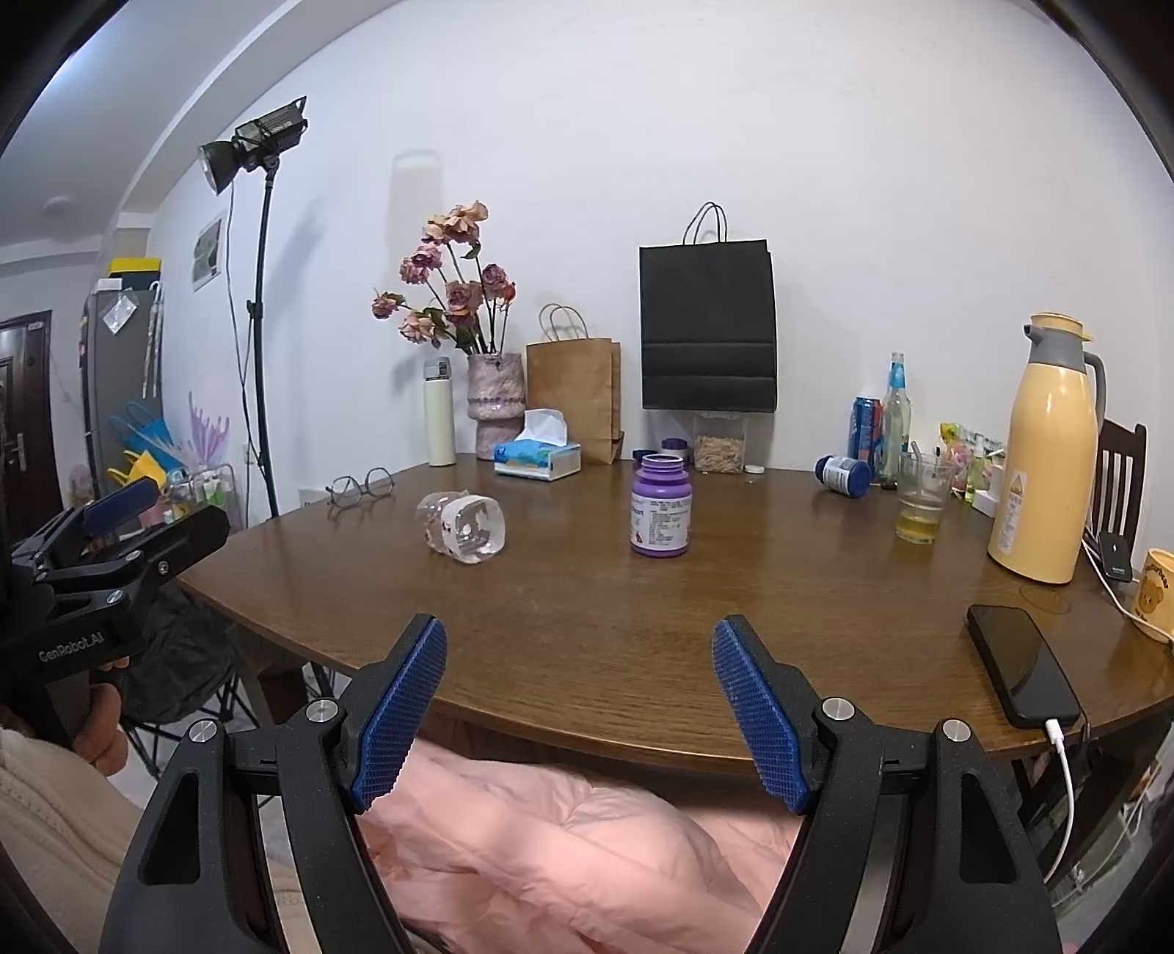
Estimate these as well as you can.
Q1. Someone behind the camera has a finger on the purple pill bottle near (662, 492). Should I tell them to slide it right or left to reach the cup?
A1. right

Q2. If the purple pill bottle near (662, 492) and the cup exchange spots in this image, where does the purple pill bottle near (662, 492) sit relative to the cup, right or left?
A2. right

